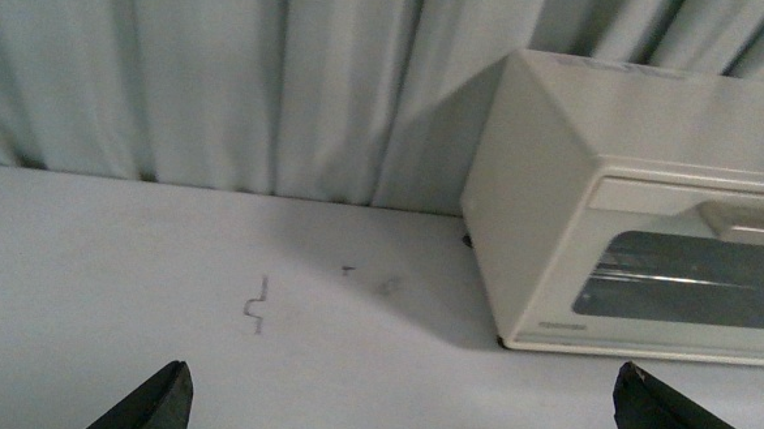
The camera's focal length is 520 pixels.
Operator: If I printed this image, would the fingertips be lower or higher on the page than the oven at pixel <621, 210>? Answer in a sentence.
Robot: The fingertips are lower in the image.
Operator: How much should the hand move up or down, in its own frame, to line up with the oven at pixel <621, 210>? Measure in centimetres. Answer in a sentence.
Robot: The gripper's vertical error to the oven at pixel <621, 210>, expressed in its own frame, is 7.2 cm down.
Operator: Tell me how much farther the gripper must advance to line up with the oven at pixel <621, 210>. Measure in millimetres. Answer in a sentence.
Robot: Along where the gripper points, the separation between its tips and the oven at pixel <621, 210> is 226 mm.
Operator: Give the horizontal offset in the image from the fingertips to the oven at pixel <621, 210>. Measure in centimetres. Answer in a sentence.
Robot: The side-to-side move that centers the gripper on the oven at pixel <621, 210> is 16.9 cm right.
